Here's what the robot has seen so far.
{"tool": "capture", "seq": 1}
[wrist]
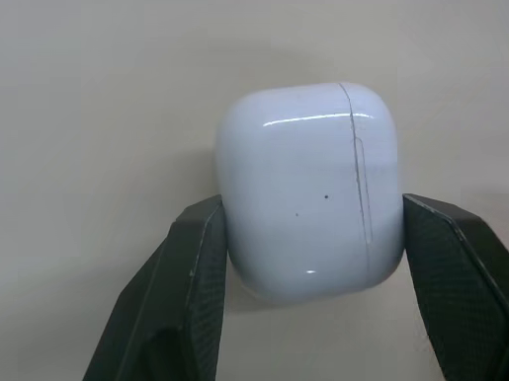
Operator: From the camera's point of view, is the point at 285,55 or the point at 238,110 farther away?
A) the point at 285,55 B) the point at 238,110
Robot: A)
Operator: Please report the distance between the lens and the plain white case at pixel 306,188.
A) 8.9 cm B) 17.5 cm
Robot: A)
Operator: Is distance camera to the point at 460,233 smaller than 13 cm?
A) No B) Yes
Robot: B)
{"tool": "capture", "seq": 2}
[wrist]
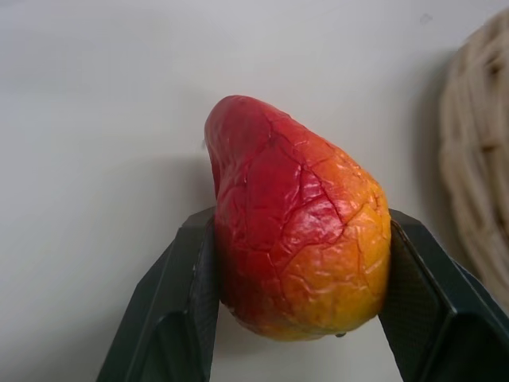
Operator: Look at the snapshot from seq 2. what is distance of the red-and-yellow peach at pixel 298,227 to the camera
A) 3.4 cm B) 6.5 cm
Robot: B)
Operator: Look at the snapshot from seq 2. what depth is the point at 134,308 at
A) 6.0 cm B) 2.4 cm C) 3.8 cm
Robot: A)
